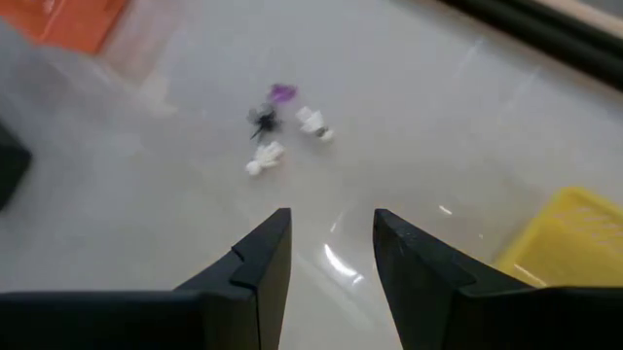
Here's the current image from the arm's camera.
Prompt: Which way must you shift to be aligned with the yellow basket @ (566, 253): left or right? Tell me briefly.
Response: Confirmed: right.

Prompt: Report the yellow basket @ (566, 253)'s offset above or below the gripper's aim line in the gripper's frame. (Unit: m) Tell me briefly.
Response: Move the gripper 0.064m down.

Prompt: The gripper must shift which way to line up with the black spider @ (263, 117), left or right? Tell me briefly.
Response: Left, I think.

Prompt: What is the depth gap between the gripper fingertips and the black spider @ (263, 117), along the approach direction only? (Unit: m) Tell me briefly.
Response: That'd be 0.182m.

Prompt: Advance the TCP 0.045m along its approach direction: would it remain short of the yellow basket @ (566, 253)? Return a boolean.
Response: True

